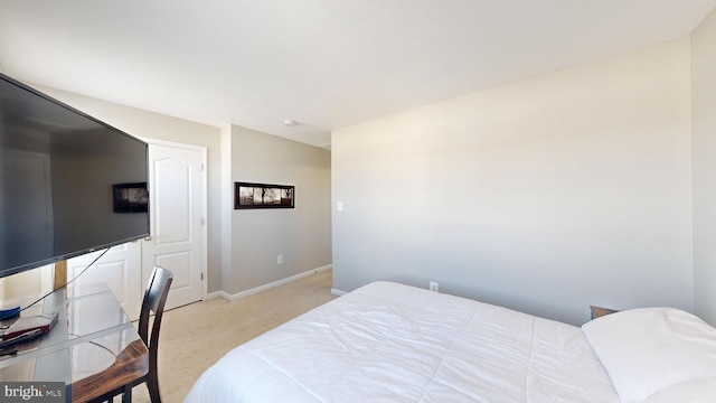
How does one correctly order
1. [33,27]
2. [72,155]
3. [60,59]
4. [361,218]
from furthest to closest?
[361,218] → [60,59] → [33,27] → [72,155]

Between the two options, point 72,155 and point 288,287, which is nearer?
point 72,155

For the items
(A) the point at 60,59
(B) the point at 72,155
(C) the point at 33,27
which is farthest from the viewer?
(A) the point at 60,59

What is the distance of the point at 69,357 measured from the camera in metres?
0.89

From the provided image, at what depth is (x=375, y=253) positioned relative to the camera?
3.14 m

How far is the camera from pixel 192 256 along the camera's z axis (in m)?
3.22

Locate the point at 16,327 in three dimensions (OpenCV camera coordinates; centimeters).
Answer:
(-144, 53, 104)

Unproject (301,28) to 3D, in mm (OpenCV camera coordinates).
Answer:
(-348, -1065, 1531)

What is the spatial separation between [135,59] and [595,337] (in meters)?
3.29

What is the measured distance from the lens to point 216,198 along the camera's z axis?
345cm

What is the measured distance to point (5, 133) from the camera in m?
0.90

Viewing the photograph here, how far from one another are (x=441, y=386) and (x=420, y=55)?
1.98 m

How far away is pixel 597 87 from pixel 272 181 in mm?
3746

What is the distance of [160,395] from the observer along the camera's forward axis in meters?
1.64

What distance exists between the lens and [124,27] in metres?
1.49

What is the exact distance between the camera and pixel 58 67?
1931mm

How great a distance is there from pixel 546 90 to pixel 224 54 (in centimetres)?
252

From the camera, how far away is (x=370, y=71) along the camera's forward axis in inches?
79.4

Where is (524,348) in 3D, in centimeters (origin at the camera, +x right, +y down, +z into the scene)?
(79, 70, 118)

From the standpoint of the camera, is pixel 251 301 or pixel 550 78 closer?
pixel 550 78

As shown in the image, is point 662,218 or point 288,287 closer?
point 662,218

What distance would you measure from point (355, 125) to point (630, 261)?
2.88 metres

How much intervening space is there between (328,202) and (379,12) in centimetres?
363
